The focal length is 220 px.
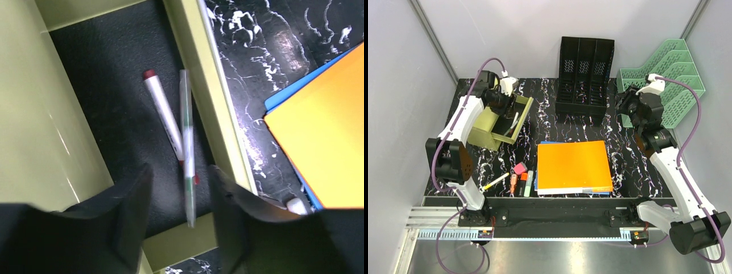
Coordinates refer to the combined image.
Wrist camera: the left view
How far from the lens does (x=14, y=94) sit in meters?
0.111

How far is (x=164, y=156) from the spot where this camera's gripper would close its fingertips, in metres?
0.080

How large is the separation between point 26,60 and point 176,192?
175 mm

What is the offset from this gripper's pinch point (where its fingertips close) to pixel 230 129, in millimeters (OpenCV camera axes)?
(40, -27, 27)

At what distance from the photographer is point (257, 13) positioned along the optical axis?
0.284 m

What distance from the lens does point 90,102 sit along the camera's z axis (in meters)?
0.209

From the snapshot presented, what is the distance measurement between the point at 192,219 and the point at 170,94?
0.436 feet

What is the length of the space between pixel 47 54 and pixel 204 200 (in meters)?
0.197

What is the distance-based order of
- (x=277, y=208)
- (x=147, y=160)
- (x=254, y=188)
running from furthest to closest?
1. (x=147, y=160)
2. (x=254, y=188)
3. (x=277, y=208)

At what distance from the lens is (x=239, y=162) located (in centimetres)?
18.3

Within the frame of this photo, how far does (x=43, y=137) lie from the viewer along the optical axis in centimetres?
11.7

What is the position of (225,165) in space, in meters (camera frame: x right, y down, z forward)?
(0.039, 0.025, 0.205)

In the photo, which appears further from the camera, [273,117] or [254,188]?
[273,117]

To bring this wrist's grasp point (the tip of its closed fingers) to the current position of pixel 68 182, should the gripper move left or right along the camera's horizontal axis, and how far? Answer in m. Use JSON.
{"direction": "left", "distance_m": 0.062}

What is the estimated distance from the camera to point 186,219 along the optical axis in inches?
9.79

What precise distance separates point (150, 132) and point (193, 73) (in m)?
0.069

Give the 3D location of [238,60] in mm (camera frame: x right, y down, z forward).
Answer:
(74, -104, 294)

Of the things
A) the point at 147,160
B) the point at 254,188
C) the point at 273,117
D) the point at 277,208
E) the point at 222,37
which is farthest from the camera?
the point at 273,117

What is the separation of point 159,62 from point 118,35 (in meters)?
0.044

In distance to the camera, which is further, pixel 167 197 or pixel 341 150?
pixel 341 150

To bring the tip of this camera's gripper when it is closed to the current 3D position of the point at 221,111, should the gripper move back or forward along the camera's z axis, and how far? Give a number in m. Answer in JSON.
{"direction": "forward", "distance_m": 0.023}

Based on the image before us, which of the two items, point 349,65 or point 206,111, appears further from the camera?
point 349,65

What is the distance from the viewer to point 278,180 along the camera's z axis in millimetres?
337

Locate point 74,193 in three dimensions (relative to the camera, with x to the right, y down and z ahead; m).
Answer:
(-0.062, 0.031, 0.125)

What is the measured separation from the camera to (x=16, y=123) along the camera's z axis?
113mm

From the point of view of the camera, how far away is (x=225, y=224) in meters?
0.097

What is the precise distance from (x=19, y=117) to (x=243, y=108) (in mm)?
260
